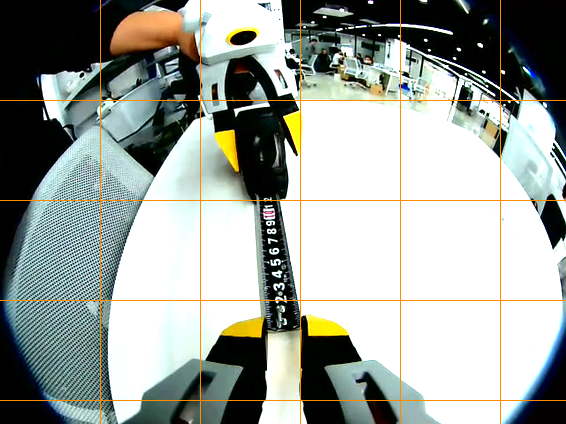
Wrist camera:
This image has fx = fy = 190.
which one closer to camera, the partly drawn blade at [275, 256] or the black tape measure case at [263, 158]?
The partly drawn blade
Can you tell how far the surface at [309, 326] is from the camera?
89mm
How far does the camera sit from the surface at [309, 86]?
2950mm
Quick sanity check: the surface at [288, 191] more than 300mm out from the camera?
Nope
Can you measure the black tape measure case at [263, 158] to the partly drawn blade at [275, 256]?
92mm
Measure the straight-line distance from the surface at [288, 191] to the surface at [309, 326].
142mm
